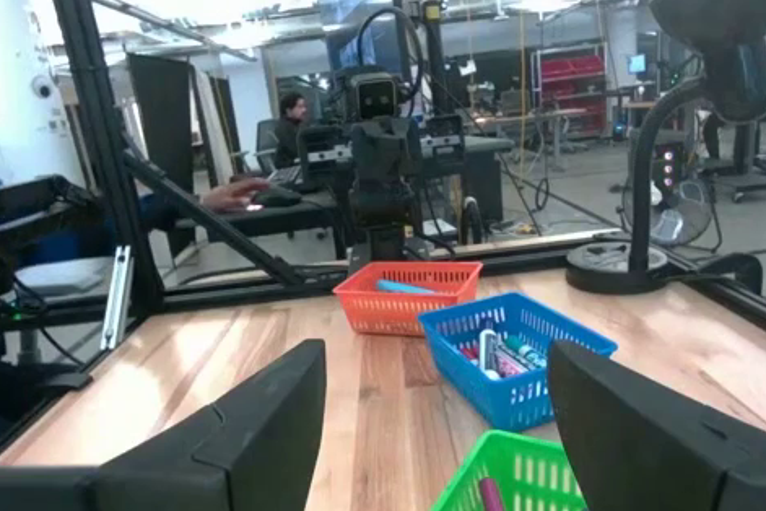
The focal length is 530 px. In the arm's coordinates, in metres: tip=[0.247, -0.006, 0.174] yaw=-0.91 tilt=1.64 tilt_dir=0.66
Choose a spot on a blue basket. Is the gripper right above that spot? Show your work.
Blue basket: at (509, 401)
Where the gripper would land: below the picture
Error right in the picture ≈ 0.065 m
Error up in the picture ≈ 0.246 m
Picture right, in the arm's axes = (cos(yaw), sin(yaw)) = (cos(-0.91), sin(-0.91)) = (0.614, -0.790)
Picture up, in the arm's axes = (-sin(yaw), cos(yaw)) = (0.790, 0.614)
Move = error right · picture right + error up · picture up = 0.065 · (0.614, -0.790) + 0.246 · (0.790, 0.614) = (0.234, 0.100) m
New position = tip + move = (0.247, -0.006) + (0.234, 0.100) = (0.481, 0.094) m
Length of the move = √(0.234² + 0.100²) = 0.254 m
Lined up (within 0.02 m)? 0.254 ≥ 0.02, so no
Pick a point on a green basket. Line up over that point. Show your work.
Green basket: at (524, 461)
Where the gripper would land: below the picture
Error right in the picture ≈ 0.056 m
Error up in the picture ≈ 0.158 m
Picture right, in the arm's axes = (cos(yaw), sin(yaw)) = (cos(-0.91), sin(-0.91)) = (0.614, -0.790)
Picture up, in the arm's axes = (-sin(yaw), cos(yaw)) = (0.790, 0.614)
Move = error right · picture right + error up · picture up = 0.056 · (0.614, -0.790) + 0.158 · (0.790, 0.614) = (0.159, 0.053) m
New position = tip + move = (0.247, -0.006) + (0.159, 0.053) = (0.406, 0.047) m
Length of the move = √(0.159² + 0.053²) = 0.168 m
Lined up before the move (within 0.02 m)? 0.168 ≥ 0.02, so no
